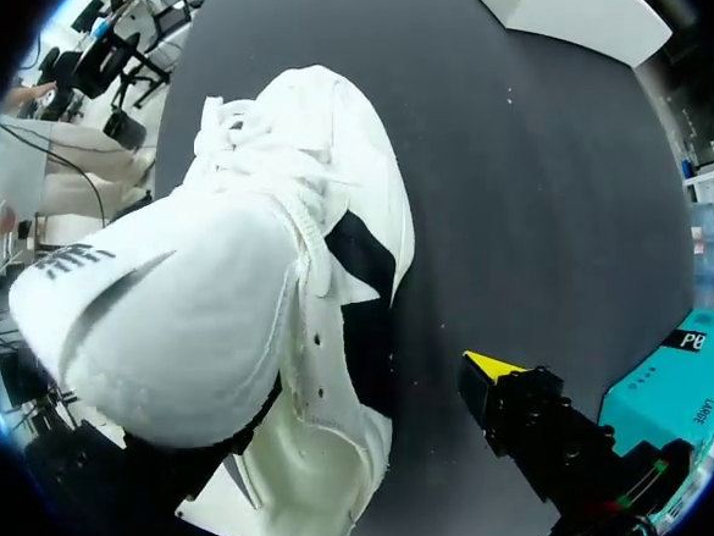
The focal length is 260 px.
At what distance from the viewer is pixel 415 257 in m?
0.169

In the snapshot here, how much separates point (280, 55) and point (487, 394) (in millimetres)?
302

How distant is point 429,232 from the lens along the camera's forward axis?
0.549ft

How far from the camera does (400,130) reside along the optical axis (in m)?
0.169

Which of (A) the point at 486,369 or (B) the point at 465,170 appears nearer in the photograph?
(A) the point at 486,369

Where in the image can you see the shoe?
[260, 294]

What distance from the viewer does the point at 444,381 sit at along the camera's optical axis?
16.7cm

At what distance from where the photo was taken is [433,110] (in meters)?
0.166

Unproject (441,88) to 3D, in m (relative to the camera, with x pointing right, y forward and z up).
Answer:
(0.066, 0.165, 0.146)

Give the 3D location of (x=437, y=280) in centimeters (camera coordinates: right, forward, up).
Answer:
(5.4, 16.7, -0.8)

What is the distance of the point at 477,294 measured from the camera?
0.163 metres

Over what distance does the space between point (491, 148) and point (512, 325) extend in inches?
5.25

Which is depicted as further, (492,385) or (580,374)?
(580,374)

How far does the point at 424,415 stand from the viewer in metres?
0.168

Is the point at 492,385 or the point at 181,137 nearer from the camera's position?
the point at 492,385

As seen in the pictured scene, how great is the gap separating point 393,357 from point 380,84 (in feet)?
0.689

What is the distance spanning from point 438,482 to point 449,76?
14.20 inches

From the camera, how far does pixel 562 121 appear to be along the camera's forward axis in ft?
0.495
